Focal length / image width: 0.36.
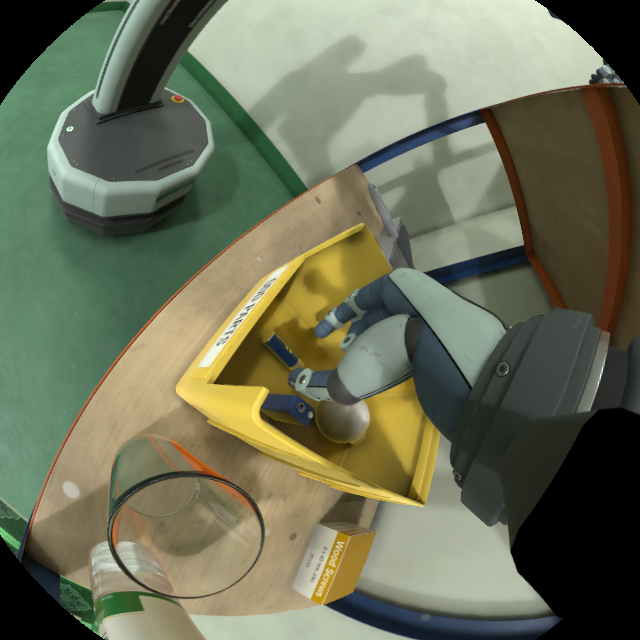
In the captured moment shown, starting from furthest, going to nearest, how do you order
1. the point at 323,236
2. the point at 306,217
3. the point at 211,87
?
the point at 211,87 → the point at 323,236 → the point at 306,217

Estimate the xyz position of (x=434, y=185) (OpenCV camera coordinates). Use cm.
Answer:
(51.9, -61.0, 84.3)

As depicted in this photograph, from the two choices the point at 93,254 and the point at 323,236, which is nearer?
the point at 323,236

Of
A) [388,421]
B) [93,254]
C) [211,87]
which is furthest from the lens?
[211,87]

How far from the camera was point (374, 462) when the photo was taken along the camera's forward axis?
0.242 m

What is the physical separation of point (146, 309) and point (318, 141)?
101.7 centimetres

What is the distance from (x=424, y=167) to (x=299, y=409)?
1087 millimetres

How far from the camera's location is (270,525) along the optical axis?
17.1cm

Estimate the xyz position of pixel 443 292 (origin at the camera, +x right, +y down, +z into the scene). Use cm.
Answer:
(4.7, -1.1, 8.0)

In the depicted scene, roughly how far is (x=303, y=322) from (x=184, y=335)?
0.435ft

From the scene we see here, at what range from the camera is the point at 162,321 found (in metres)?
0.151

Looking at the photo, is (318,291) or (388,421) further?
(388,421)

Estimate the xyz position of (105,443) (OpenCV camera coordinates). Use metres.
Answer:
(-0.149, 0.086, 0.095)

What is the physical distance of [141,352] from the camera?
0.134m

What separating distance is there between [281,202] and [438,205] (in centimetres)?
77.1

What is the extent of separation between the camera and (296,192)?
111.9cm

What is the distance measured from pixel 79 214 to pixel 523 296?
1.169m

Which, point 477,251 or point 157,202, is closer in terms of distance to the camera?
point 157,202

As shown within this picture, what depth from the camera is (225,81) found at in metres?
0.697

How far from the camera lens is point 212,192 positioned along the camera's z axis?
0.764m

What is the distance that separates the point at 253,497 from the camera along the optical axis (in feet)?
0.558

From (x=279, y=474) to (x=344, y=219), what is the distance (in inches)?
16.12

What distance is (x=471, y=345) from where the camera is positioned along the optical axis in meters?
0.055
